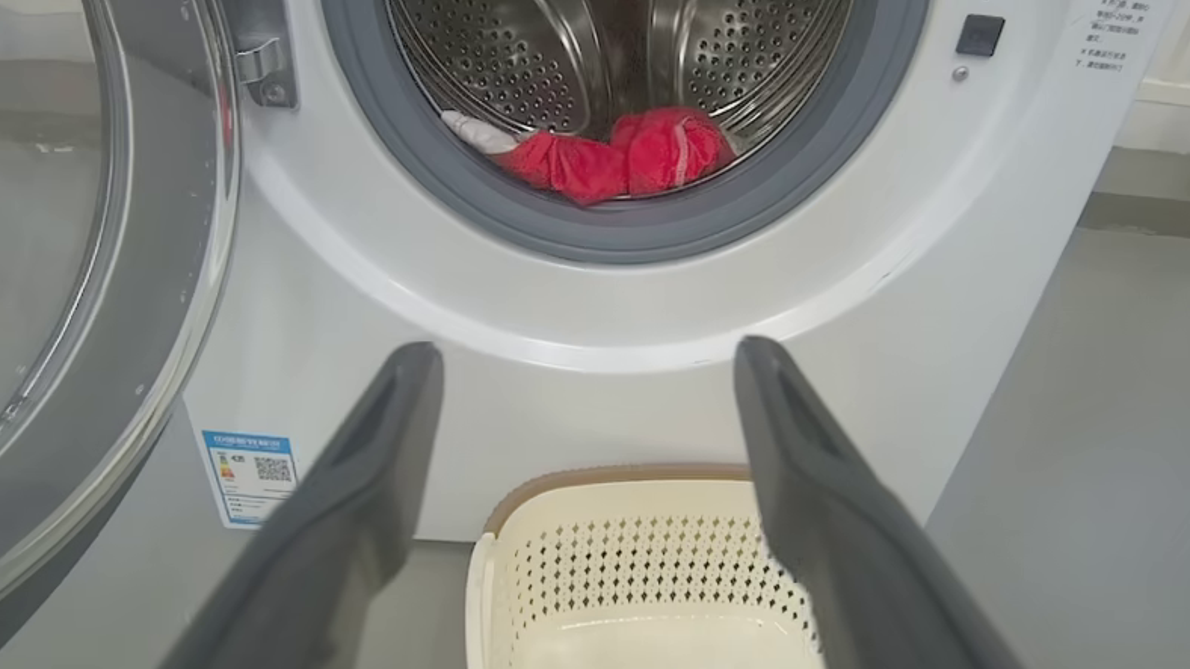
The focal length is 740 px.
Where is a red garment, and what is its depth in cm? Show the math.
Pixel: (669, 141)
Endpoints: (624, 159), (720, 131)
Span in the image = sqrt((720 - 624)**2 + (159 - 131)**2) = 100 px
Actual span ~ 7.0 cm
Depth = focal length * actual span / span in the image = 740 * 7.0 / 100 = 51.8 cm
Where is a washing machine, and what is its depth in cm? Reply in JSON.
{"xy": [139, 281], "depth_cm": 29.7}
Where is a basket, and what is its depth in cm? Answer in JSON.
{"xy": [642, 644], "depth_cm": 59.1}
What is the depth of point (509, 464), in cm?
57.4
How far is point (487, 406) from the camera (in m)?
0.541
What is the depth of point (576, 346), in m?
0.526
